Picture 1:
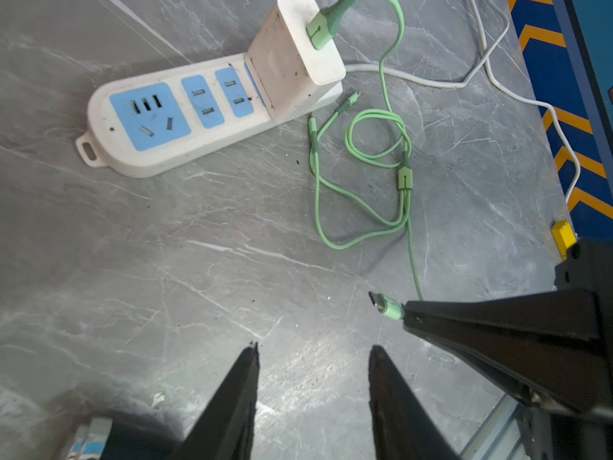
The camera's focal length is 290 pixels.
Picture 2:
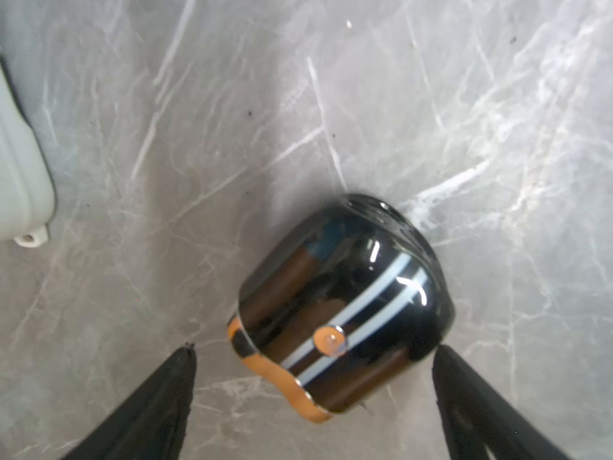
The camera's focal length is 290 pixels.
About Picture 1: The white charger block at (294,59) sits 0.15 m from the gripper's fingertips.
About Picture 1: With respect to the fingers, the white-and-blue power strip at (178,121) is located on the left.
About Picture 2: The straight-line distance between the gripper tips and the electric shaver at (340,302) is 0.03 m.
